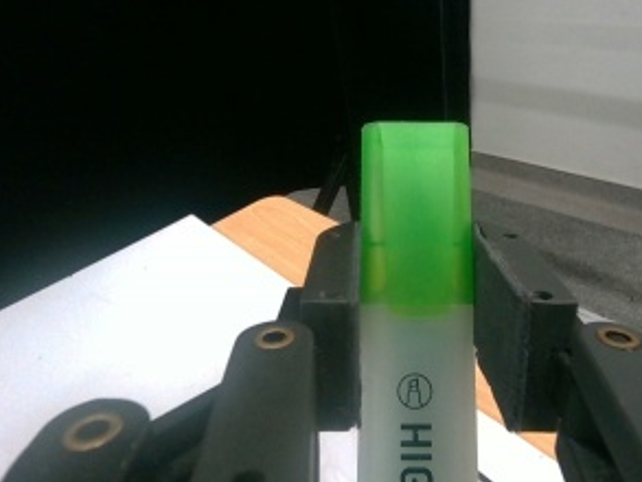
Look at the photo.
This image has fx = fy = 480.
what is distance of the green highlighter at [415, 303] to the camera
I need it in cm. Digits only. 9.2
How far back from the lens is pixel [588, 248] (cm)? Digits only. 128.0
Which is closer to the camera if you compare pixel [371, 281] and pixel [69, 167]? pixel [371, 281]
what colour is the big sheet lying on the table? white
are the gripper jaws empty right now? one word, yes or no no
Straight-line distance, the green highlighter at [415, 303] to pixel [373, 358] (cm)? Digits only. 1.3
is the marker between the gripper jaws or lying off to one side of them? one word between
